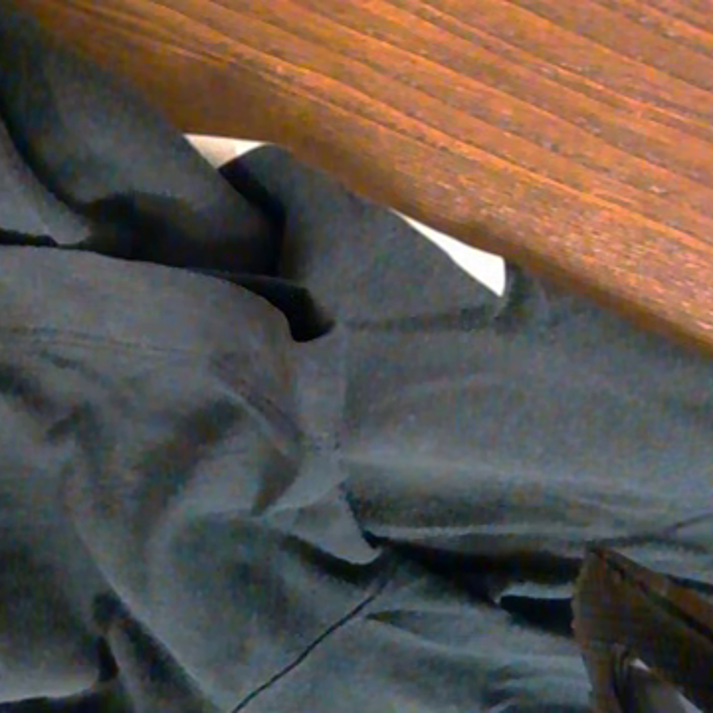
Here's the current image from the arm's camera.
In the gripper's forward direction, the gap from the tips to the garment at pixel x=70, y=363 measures 2.9 inches.
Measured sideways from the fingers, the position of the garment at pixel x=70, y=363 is 1.9 inches to the left.
